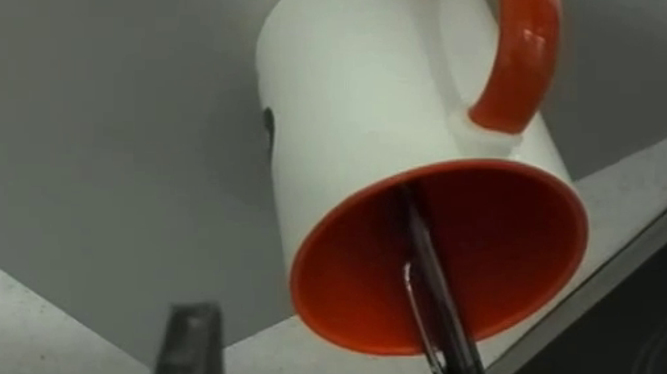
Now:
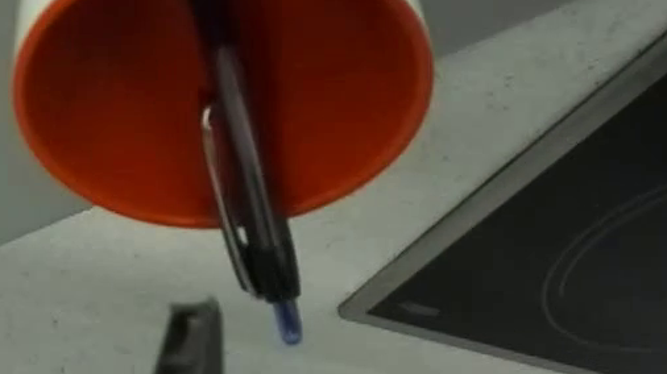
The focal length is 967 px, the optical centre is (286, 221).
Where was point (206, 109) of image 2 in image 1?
[405, 266]
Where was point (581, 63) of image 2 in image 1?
[657, 186]
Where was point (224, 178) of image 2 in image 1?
[425, 319]
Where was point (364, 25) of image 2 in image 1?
[525, 201]
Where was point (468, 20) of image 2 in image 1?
[569, 165]
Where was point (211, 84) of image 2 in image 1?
[407, 248]
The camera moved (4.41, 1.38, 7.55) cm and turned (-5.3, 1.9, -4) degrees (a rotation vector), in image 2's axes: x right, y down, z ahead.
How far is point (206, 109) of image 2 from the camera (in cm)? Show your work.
In image 1: (405, 266)
Lens distortion: small
With the camera's turn undone = (405, 266) rotated by (5.3, -1.9, 4) degrees = (372, 184)
Parallax in x = 372 - 206 = 166 px
Pixels from centre = 372 - 286 = 86 px
Depth = (focal length * move right - pixels from centre * move ahead) / parallax = (967 * 4.41 - 86 * 7.55) / 166 = (4264.47 - 649.3) / 166 = 3615.17 / 166 = 21.8 cm
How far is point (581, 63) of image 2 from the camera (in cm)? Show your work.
In image 1: (657, 186)
Lens distortion: small
With the camera's turn undone = (657, 186) rotated by (5.3, -1.9, 4) degrees = (628, 122)
Parallax in y = 122 - 63 = 59 px
Pixels from centre = 122 - 221 = -99 px
Depth = (focal length * move down - pixels from centre * move ahead) / parallax = (967 * 1.38 - (-99) * 7.55) / 59 = (1334.46 - (-747.45)) / 59 = 2081.91 / 59 = 35.3 cm
